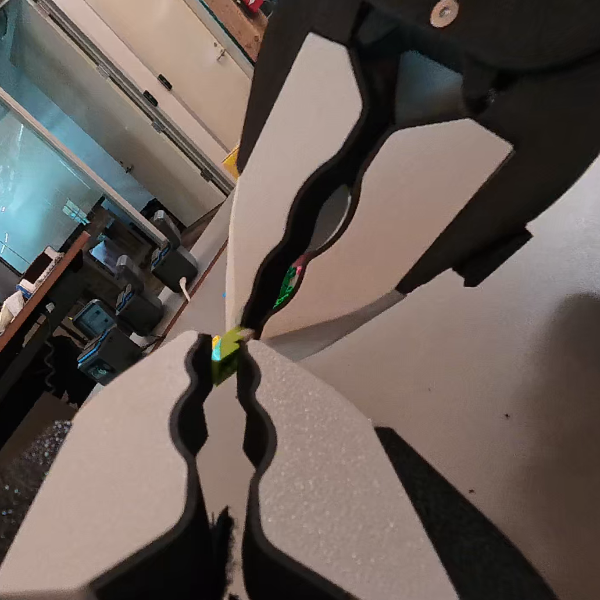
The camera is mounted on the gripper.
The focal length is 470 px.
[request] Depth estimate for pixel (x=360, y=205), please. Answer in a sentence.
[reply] From where the picture was taken, pixel (x=360, y=205) is about 5.4 inches away.
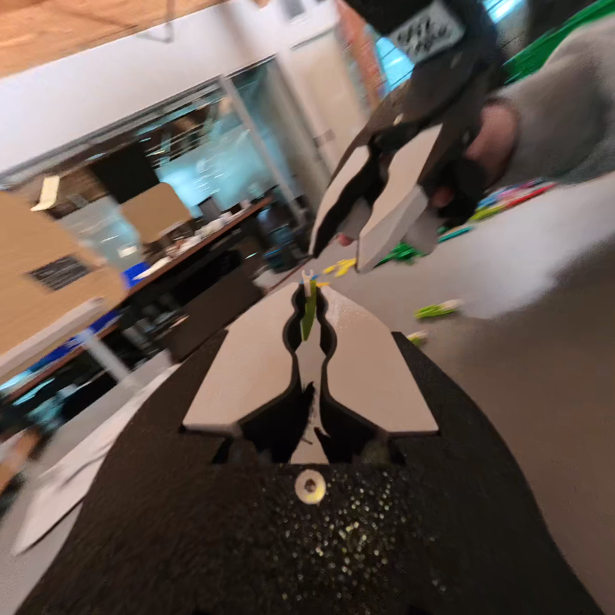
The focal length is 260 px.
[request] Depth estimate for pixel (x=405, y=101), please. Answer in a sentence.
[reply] From where the picture was taken, pixel (x=405, y=101) is about 7.0 inches away.
